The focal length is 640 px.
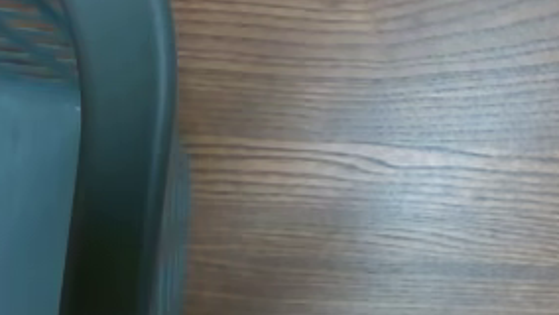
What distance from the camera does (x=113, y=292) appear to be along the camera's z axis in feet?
0.444

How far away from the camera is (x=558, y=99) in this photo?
38.8 cm

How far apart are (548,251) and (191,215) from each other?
0.224 m

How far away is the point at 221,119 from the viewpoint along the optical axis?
1.311 ft

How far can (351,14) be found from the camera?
0.397 m

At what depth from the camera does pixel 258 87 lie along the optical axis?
39.9 cm

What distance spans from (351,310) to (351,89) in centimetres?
13.6

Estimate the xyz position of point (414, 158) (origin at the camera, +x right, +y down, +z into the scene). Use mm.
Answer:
(84, 1, 392)

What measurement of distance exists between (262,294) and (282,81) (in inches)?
5.15

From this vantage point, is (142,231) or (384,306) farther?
(384,306)

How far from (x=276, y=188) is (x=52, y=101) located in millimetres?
137

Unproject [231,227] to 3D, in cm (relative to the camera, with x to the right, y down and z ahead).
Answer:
(-2.8, 4.3, 39.7)

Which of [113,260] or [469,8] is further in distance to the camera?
[469,8]

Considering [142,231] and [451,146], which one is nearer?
[142,231]

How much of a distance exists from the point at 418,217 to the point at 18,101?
243 mm

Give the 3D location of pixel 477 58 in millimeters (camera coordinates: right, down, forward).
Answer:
(124, -62, 392)

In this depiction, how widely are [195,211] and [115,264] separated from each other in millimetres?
264

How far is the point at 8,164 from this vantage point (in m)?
0.389

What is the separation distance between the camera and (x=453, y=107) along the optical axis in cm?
39.1

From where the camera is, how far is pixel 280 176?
396mm

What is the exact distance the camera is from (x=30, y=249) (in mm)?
386
